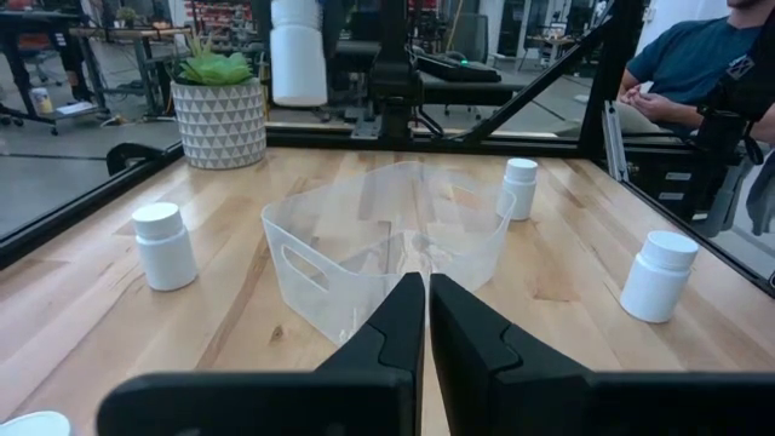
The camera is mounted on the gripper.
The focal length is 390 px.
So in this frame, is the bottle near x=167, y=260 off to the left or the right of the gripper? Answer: Left
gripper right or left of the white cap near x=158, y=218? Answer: Right
